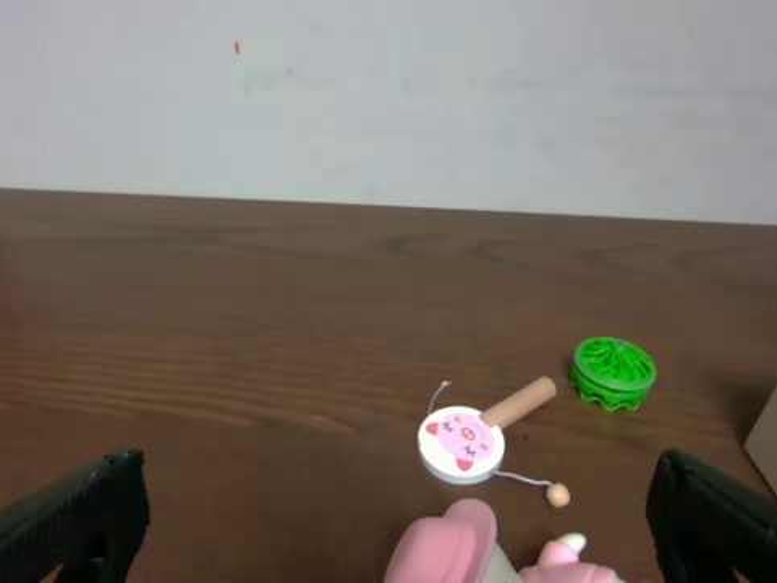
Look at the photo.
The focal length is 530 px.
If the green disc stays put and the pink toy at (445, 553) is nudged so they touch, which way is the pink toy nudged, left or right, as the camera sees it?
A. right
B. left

A

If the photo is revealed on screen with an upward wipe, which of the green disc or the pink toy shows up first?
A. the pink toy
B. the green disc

A

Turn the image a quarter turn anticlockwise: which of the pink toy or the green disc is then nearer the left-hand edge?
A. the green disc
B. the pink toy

A

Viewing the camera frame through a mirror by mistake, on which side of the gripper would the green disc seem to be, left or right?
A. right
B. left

B

